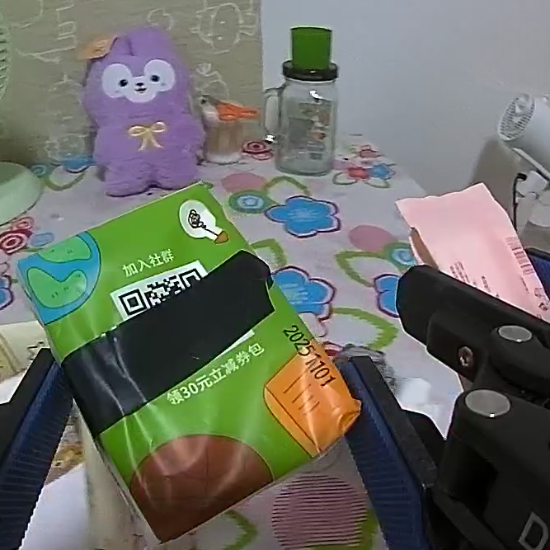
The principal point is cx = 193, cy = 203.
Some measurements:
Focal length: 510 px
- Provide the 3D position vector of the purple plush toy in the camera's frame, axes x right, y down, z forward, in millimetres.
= (-81, -166, 602)
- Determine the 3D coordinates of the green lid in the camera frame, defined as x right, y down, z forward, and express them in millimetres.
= (134, -221, 574)
